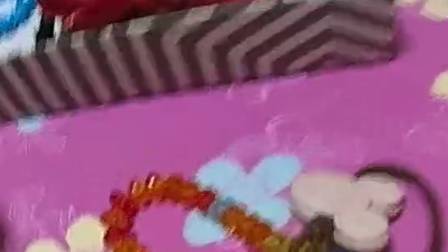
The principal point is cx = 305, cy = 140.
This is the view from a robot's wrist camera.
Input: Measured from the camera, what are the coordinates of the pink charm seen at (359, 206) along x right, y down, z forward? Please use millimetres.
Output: (23, 17, 150)
